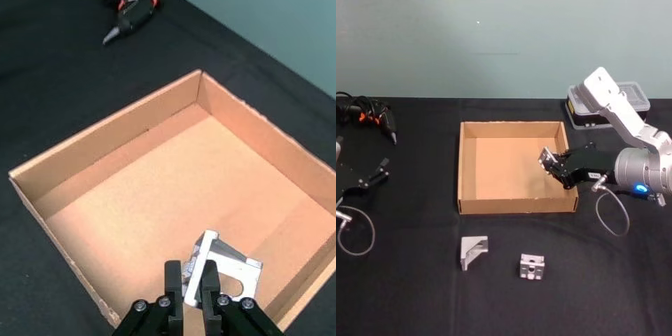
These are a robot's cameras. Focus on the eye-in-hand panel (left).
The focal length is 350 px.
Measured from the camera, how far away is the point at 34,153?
31.5 centimetres

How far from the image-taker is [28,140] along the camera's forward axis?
1.060 feet

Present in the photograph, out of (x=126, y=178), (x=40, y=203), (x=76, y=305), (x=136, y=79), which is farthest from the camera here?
(x=136, y=79)

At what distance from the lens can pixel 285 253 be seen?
282 millimetres

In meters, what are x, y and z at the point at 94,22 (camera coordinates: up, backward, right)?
(0.187, -0.438, -0.094)

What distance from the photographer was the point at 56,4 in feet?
1.488

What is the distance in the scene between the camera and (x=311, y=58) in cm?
69.7

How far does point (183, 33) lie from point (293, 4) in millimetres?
348

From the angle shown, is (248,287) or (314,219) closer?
(248,287)

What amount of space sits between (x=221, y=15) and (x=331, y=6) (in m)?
0.274

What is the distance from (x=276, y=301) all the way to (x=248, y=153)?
13.6 cm

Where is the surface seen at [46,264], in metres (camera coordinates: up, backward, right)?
(-0.071, -0.259, -0.090)

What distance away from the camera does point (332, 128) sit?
1.211 ft

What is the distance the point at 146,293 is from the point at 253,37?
68.6 cm

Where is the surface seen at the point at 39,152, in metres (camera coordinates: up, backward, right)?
(0.015, -0.317, -0.118)

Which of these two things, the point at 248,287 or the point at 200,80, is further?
the point at 200,80

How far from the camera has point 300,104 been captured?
38.5 cm

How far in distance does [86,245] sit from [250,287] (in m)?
0.149

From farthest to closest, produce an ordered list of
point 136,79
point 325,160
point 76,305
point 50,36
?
point 50,36 → point 136,79 → point 325,160 → point 76,305

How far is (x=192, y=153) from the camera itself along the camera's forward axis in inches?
13.00

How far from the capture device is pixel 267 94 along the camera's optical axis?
1.278ft

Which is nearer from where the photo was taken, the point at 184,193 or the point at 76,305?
the point at 76,305

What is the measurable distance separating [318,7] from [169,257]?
58.0 cm
